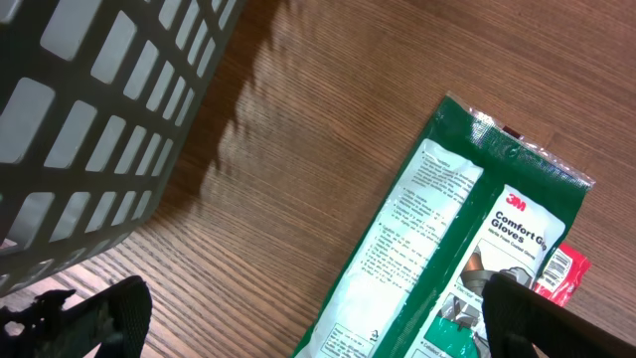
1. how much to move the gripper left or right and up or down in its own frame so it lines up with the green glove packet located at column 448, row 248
The sideways and vertical offset from the gripper's axis to the green glove packet located at column 448, row 248 is 98 mm to the right and 81 mm down.
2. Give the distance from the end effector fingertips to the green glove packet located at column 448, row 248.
Around 179 mm to the green glove packet located at column 448, row 248.
